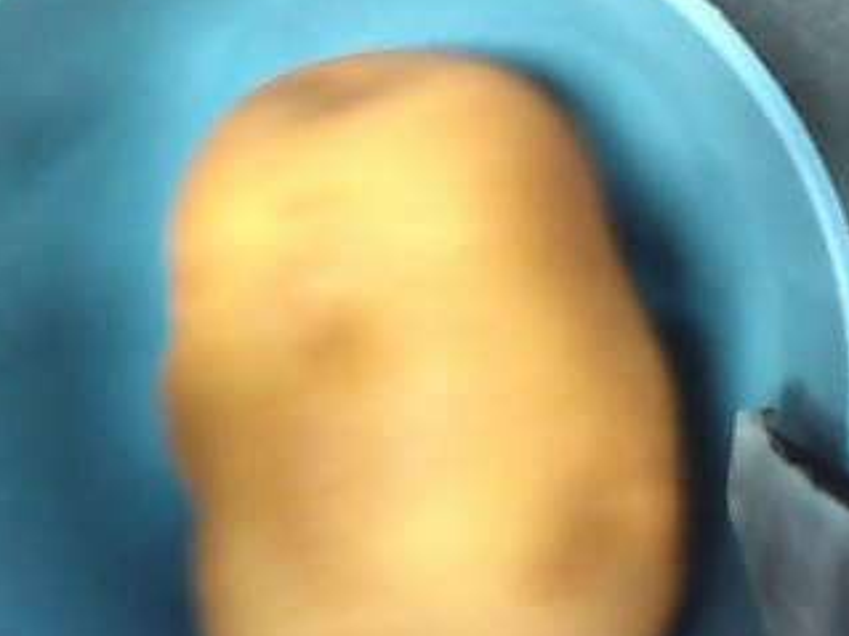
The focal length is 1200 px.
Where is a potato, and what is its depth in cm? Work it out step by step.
Location: (421, 408)
Edges: (180, 464), (672, 387)
Size in the image = sqrt((672 - 180)^2 + (464 - 387)^2) = 498 px
Real size: about 5.9 cm
Distance = focal length * real size / size in the image = 1200 * 5.9 / 498 = 14.2 cm
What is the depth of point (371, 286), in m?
0.136
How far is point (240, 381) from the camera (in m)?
0.139
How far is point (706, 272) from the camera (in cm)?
15.3
